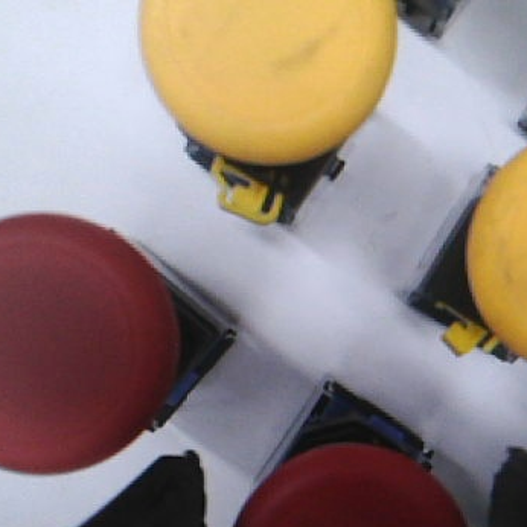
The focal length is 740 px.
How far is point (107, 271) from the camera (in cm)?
10.9
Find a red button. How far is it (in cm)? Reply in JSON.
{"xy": [46, 334], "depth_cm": 10.9}
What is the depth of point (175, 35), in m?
0.109
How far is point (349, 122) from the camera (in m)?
0.113
